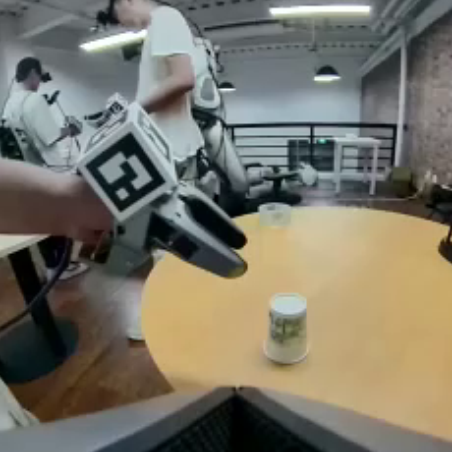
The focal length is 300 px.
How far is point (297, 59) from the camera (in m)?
4.72
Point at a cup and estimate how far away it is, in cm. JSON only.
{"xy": [287, 327], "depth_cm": 39.9}
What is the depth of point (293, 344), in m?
0.41
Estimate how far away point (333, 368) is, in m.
0.40
